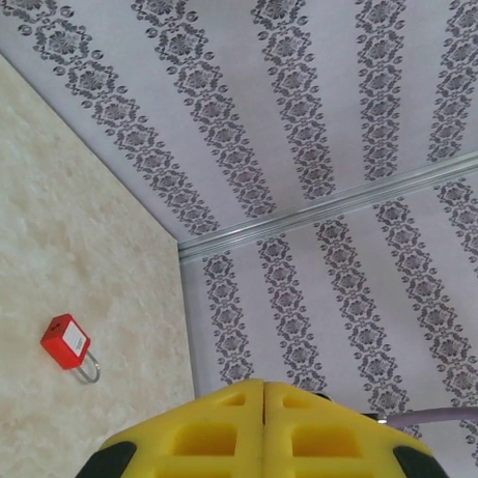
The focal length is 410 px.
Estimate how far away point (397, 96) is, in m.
0.696
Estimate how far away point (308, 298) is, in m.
0.846
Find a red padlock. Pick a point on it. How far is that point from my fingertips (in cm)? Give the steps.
Where the fingertips would meet: at (265, 401), depth ≈ 9.4 cm
Red padlock: at (66, 342), depth ≈ 41.8 cm
Ahead = object depth − fingertip depth = 41.8 − 9.4 = 32.4 cm
Right of the fingertips ≈ -20.2 cm
Down from the fingertips ≈ 5.9 cm
Total distance = √(ahead² + right² + down²) = √(32.4² + (-20.2)² + 5.9²) = 38.6 cm
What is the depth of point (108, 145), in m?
0.653
